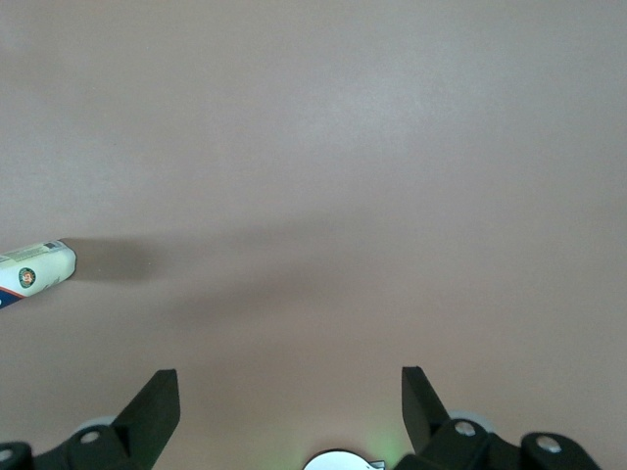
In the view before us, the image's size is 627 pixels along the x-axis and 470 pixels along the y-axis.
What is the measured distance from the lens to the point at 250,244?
63.8cm

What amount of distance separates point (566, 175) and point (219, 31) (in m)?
0.588

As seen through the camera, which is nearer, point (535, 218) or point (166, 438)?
point (166, 438)

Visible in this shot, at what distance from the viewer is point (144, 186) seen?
0.623 m

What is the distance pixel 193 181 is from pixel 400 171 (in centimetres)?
33.6

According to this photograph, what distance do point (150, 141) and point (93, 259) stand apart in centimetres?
23.1

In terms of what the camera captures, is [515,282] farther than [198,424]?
No

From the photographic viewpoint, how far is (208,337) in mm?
674

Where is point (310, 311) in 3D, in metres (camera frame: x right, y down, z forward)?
(-0.010, 0.131, 0.660)

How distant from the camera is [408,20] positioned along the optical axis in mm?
561

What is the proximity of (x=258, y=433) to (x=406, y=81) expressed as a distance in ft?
2.203

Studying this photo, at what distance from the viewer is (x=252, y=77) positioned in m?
0.584

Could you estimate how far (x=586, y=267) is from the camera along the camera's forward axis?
24.81 inches

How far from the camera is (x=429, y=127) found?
0.593 meters

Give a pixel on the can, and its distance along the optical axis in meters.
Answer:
(37,265), 0.550 meters

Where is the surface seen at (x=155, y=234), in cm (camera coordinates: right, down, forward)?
(-27.2, -0.3, 63.9)

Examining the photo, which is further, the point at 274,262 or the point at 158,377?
the point at 274,262

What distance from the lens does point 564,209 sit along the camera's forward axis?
612 millimetres
